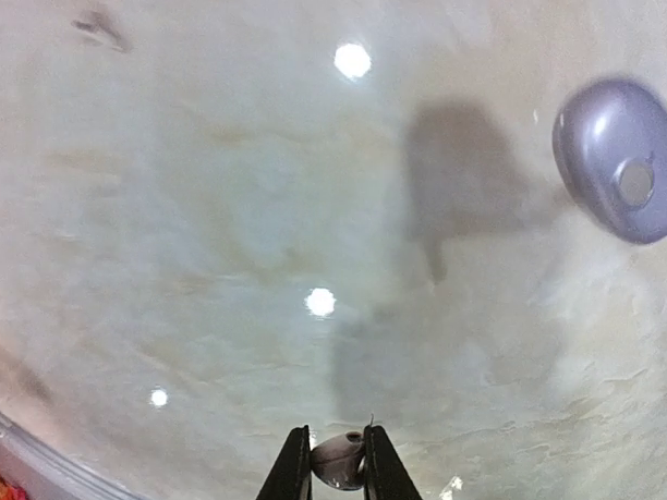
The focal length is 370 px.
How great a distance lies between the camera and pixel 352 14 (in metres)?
0.120

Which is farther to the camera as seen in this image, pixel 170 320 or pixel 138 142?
pixel 170 320

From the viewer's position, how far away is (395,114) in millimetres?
131

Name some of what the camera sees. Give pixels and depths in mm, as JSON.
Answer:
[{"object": "grey-lilac oval case", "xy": [619, 160], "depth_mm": 98}]

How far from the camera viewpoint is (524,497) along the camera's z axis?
0.193 m

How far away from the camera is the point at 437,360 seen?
0.164m

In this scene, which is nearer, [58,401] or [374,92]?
[374,92]

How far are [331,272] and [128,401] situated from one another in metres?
0.190

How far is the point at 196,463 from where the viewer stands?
0.236 metres

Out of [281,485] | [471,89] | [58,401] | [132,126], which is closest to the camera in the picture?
[281,485]

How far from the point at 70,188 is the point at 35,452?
0.438 m

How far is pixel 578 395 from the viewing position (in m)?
0.158

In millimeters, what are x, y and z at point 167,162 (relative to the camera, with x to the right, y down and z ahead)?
(-75, -40, 154)

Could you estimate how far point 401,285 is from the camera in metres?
0.155

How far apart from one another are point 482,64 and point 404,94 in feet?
0.104

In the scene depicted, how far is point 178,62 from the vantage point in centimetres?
13.7

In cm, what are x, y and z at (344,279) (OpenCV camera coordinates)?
(0.5, 1.3, 15.8)

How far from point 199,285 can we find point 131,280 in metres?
0.046
